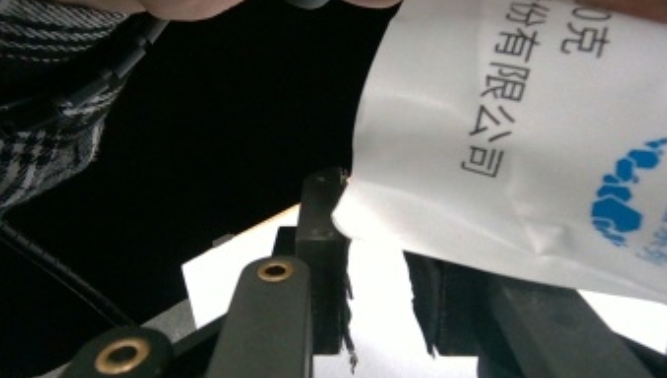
Which is at a greater distance from the camera, the bag at column 549, row 140 or the spot at pixel column 233, row 266? Reply in plain English.
It's the spot at pixel column 233, row 266.
What's the camera depth reading for the spot at pixel column 473, row 8 (mm)? Reply in plain English.
The spot at pixel column 473, row 8 sits about 64mm away.
What is the distance between the bag at column 549, row 140 and the spot at pixel column 363, row 199, measured point to point (mm)? Reply in plain English.
About 30mm apart.
Not the pixel distance, the real one: how far is the spot at pixel column 219, row 288 from the spot at pixel column 335, row 371 (mm)? Reply in plain English.
Approximately 138mm.
Give me the range from the camera to the spot at pixel column 335, row 371. In mm, please. Reply in plain English.
Maybe 243mm.
For my depth test, please say which of the spot at pixel column 591, row 264 and the spot at pixel column 219, row 288 is the farther object. Reply in plain English.
The more distant is the spot at pixel column 219, row 288.
